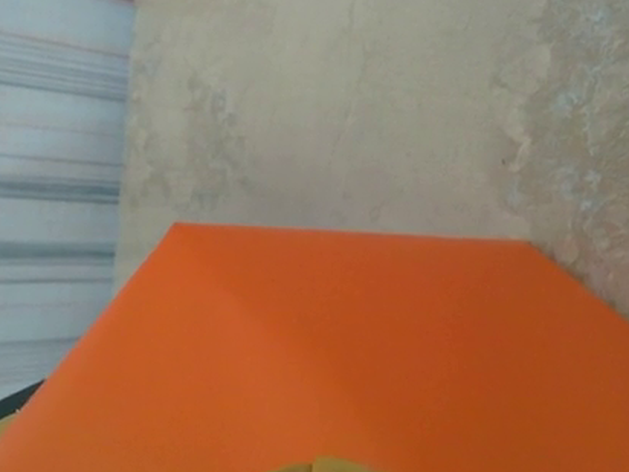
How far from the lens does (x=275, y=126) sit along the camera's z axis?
39.6 centimetres

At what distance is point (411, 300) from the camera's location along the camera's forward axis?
0.156m

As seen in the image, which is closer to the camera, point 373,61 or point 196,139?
point 373,61

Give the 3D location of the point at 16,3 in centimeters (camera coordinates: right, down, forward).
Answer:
(-29.4, -22.8, 60.1)

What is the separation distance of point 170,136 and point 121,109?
172 millimetres

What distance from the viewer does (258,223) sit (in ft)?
1.352

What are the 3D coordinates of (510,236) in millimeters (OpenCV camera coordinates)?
(80, 0, 247)

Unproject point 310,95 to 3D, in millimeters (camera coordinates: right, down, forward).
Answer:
(-2, -84, 366)

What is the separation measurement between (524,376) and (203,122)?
389 mm

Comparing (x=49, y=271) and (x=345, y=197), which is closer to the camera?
(x=345, y=197)

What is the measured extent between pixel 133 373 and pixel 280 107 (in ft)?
0.959

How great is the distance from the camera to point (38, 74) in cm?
62.6

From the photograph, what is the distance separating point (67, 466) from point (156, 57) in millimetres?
513

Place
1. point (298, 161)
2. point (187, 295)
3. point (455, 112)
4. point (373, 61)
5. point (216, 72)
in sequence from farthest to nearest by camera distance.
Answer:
point (216, 72) → point (298, 161) → point (373, 61) → point (455, 112) → point (187, 295)

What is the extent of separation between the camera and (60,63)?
635mm

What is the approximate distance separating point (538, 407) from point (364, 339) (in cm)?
4.3

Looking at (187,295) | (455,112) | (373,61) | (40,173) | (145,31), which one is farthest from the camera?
(40,173)

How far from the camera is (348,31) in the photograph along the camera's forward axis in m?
0.337

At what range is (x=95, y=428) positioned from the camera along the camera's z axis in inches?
4.59

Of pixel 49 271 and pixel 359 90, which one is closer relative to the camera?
pixel 359 90

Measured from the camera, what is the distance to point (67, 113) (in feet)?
2.133

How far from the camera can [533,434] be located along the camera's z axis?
0.125m

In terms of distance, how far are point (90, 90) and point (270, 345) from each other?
609mm
